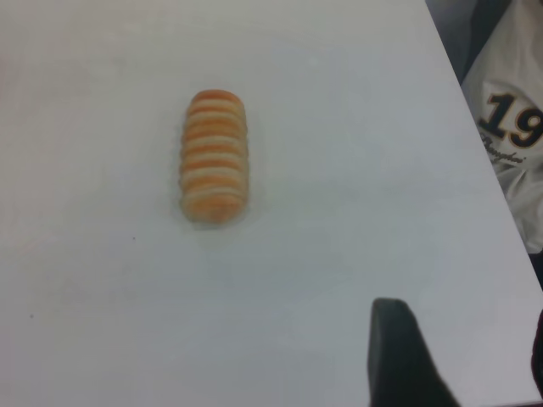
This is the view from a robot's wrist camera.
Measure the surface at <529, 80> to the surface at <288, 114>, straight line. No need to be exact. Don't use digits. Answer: three hundred one millimetres
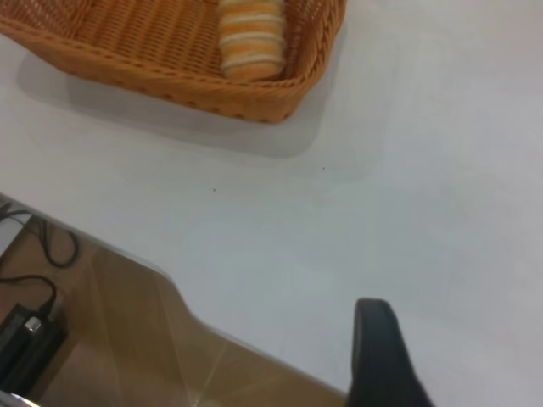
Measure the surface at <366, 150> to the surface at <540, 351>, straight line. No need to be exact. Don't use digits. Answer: two hundred twenty-one millimetres
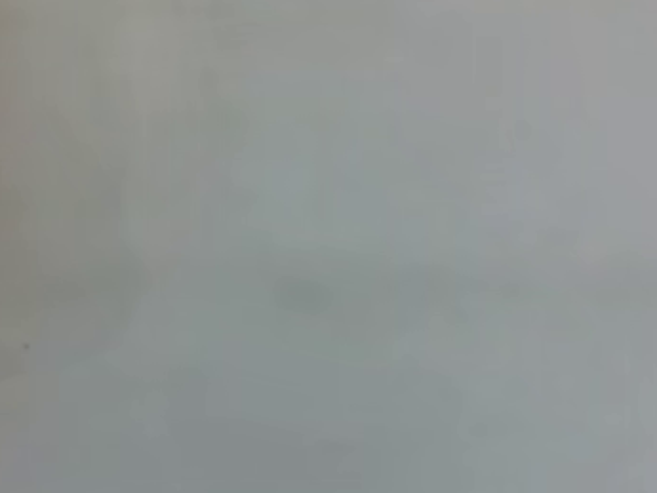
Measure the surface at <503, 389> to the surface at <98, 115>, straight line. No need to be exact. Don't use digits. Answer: two hundred twenty millimetres
